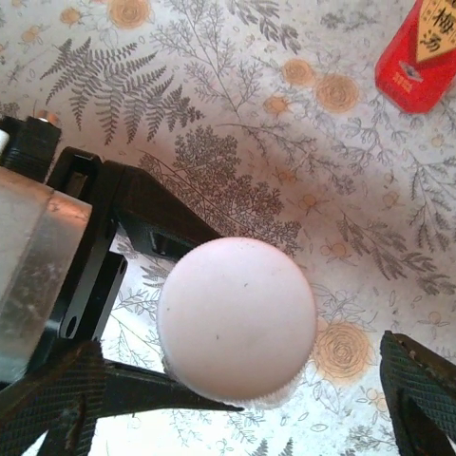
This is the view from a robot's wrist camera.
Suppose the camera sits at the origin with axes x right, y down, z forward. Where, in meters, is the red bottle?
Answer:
[0.137, -0.131, 0.243]
